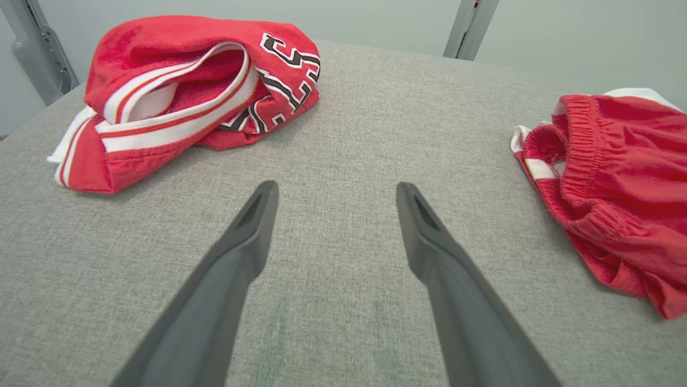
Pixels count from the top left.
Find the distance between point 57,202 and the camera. approximately 16.9 cm
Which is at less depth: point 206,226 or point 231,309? point 231,309
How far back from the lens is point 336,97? approximately 27.3 cm
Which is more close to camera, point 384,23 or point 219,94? point 219,94
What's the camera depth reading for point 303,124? approximately 23.8 cm
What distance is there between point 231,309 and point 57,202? approximately 18.0 cm
